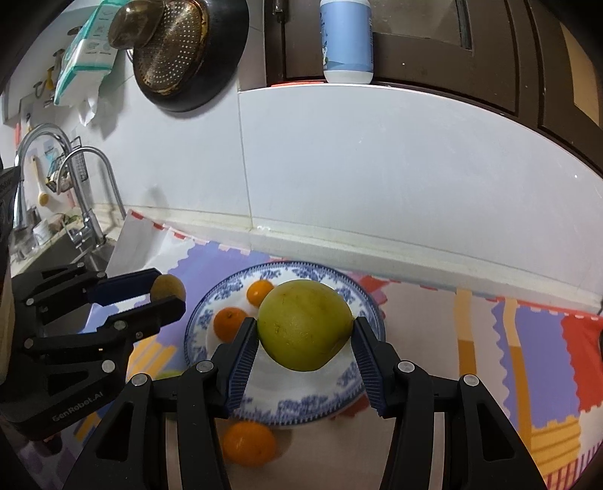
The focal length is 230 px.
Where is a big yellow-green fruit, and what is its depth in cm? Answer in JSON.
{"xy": [304, 322], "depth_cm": 10.0}
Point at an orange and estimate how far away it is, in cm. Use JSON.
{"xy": [229, 319], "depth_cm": 21.9}
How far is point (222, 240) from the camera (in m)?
0.369
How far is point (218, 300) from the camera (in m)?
0.275
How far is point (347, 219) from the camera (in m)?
0.290
